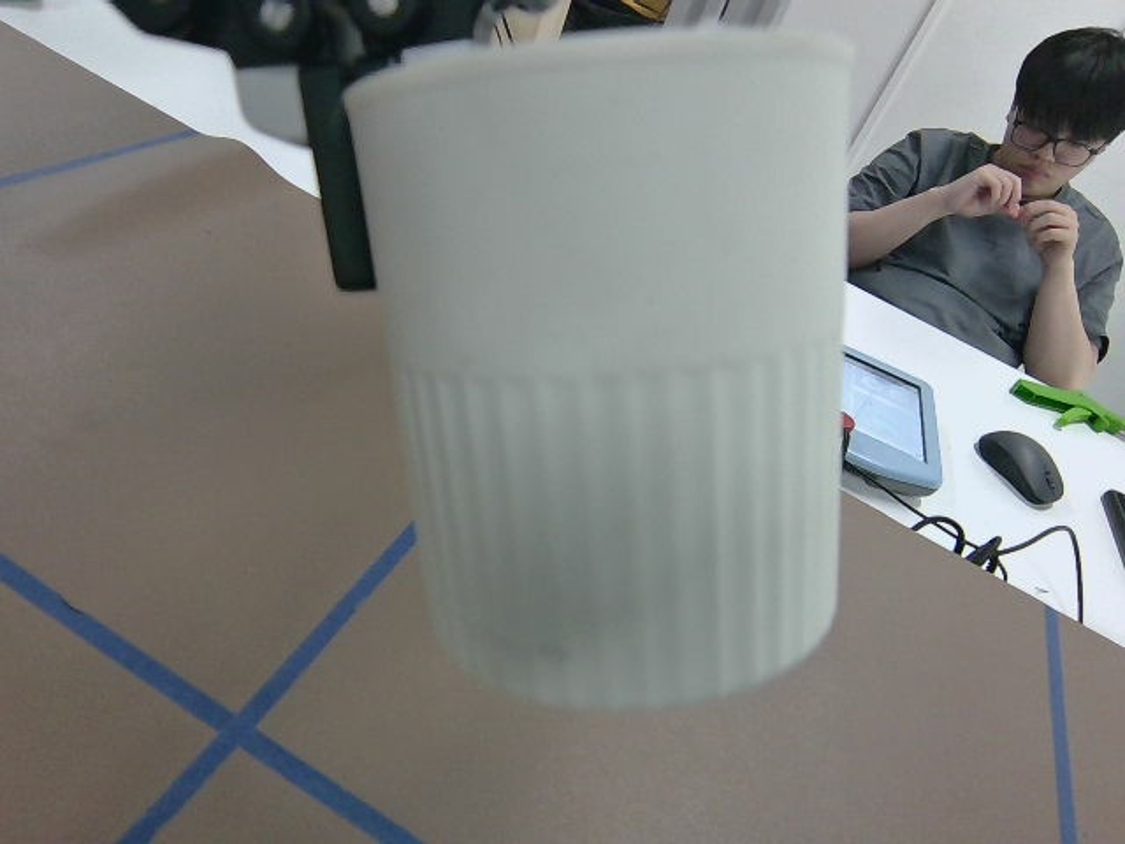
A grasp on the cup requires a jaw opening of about 8.4 cm.
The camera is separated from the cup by 12.7 cm.
